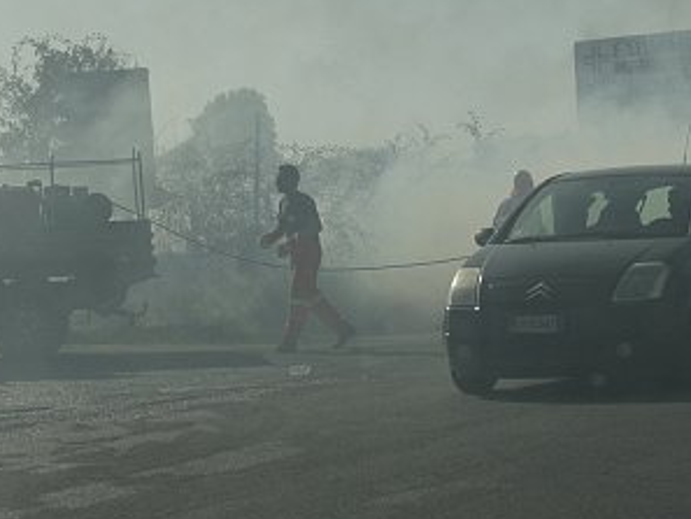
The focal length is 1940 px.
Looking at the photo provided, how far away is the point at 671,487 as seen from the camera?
8318mm

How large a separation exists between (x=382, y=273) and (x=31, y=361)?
50.4 ft

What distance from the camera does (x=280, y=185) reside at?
20.4m

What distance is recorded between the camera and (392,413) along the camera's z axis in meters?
12.1

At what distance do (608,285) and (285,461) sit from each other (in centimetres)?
364

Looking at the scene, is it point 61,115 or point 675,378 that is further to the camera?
point 61,115

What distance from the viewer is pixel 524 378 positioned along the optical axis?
42.8 feet

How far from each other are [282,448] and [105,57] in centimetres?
4224

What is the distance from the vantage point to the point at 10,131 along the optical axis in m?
50.2

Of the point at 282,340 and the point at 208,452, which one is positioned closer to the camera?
the point at 208,452

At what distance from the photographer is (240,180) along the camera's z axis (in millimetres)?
42755

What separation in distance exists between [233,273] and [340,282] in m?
2.54

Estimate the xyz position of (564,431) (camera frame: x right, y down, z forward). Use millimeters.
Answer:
(1192, 937, 10629)

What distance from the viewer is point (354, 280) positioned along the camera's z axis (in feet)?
108

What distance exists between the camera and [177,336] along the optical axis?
2308cm

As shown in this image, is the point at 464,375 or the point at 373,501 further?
the point at 464,375

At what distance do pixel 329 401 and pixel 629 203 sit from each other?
2.65 meters

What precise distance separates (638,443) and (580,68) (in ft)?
133

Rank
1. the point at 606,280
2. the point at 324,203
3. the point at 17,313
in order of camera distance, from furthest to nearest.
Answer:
the point at 324,203 → the point at 17,313 → the point at 606,280

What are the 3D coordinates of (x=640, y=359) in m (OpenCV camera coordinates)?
(1.90, 0.64, 12.53)

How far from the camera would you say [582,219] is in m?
14.0

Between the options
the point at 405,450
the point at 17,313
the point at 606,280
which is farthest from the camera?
the point at 17,313

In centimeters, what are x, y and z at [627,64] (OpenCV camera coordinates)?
(718, -498, 4927)
